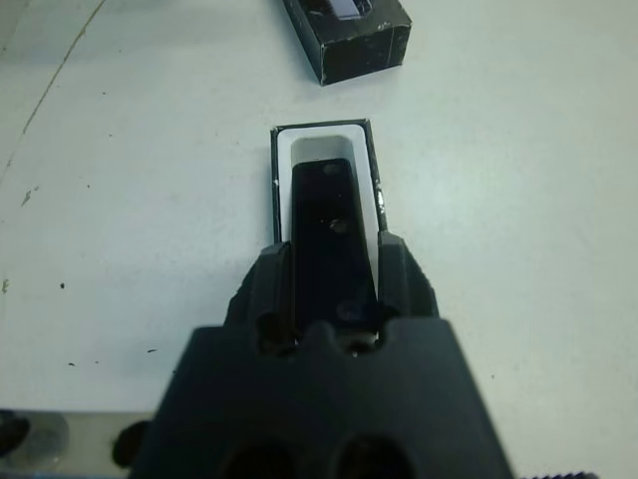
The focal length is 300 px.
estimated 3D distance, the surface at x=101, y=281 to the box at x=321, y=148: 0.128 m
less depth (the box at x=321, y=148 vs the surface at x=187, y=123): the box at x=321, y=148
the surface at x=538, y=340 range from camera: 0.136 m
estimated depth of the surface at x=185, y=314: 0.140 m
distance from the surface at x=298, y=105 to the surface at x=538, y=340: 0.178 m
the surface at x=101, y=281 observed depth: 0.146 m
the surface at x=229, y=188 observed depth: 0.161 m
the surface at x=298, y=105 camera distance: 0.178 m
